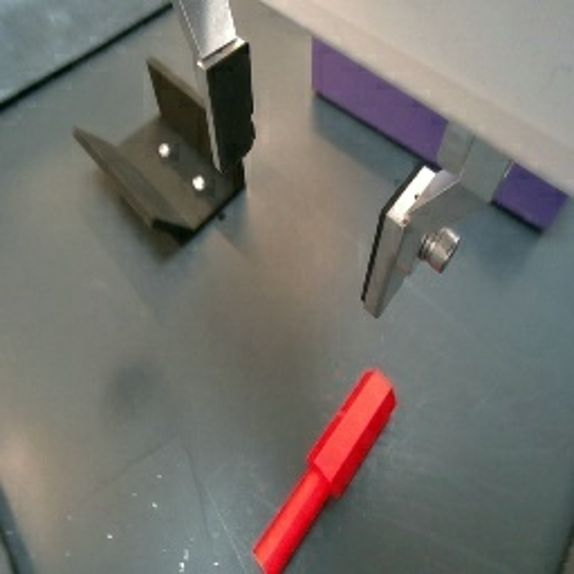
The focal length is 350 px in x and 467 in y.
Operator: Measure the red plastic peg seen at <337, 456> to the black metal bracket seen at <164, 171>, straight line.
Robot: 23.2 centimeters
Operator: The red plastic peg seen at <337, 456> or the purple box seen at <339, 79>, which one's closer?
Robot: the red plastic peg
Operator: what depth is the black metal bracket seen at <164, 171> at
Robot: 30.9 centimeters
